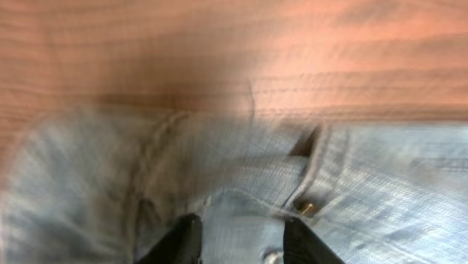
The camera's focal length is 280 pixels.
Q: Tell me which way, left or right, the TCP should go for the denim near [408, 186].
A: right
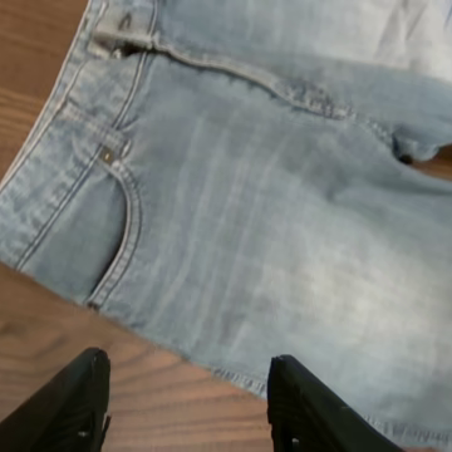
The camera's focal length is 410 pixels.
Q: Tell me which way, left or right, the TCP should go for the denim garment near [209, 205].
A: right
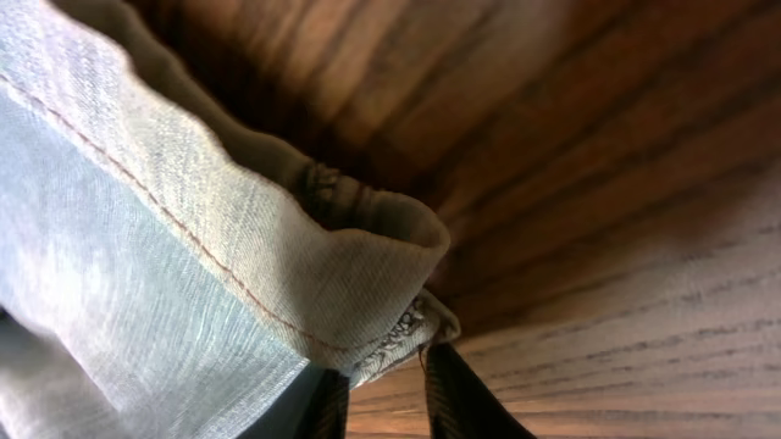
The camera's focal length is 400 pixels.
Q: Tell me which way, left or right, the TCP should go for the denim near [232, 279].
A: left
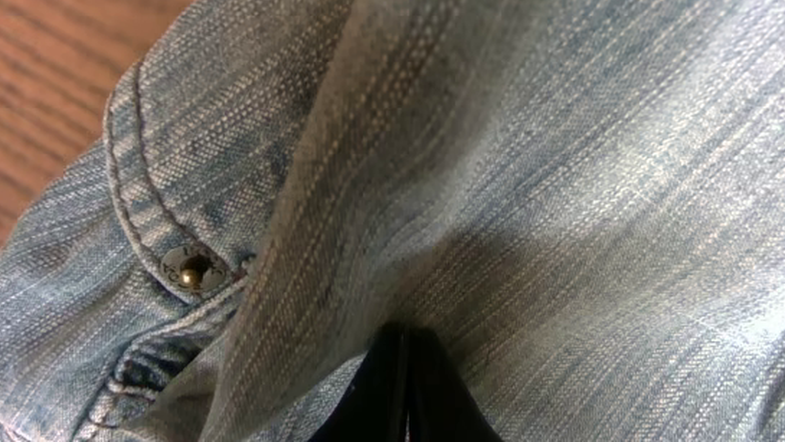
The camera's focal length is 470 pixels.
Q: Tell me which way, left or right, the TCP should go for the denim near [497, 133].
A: right
